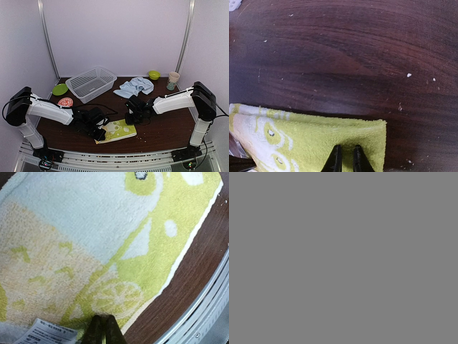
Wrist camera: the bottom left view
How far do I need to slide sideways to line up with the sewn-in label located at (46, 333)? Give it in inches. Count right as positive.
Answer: -1.6
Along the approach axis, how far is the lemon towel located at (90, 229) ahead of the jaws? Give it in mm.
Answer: 9
